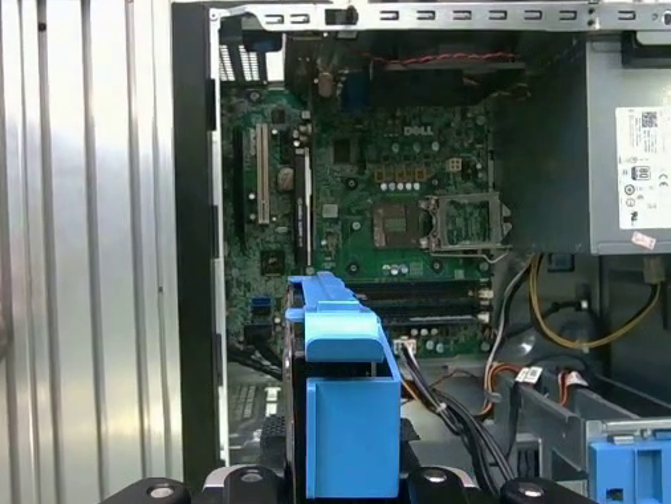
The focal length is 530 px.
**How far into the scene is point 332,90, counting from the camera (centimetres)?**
Close to 45.3 cm.

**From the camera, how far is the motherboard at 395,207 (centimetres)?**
Estimated at 47.3 cm.

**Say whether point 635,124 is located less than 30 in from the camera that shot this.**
Yes.

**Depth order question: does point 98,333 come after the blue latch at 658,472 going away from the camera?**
Yes.

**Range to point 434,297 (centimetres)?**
Approximately 47.1 cm.

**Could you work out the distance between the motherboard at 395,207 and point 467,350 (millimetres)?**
It comes to 145 mm.

